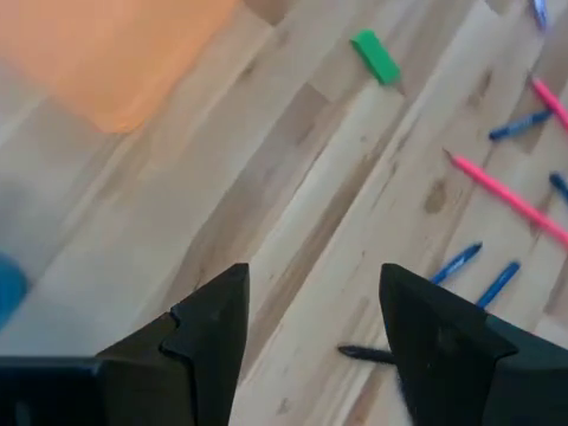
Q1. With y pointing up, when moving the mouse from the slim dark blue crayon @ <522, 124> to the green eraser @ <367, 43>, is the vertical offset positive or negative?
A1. Positive.

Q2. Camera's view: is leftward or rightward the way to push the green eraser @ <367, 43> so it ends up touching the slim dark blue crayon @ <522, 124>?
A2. Rightward.

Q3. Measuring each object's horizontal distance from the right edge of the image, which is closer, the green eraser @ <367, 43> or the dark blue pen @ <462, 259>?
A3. The dark blue pen.

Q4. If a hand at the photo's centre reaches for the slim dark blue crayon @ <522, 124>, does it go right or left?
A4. Right.

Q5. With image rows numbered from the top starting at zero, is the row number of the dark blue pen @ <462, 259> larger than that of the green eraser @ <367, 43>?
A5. Yes.

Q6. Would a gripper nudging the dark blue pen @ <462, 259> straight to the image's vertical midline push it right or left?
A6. Left.

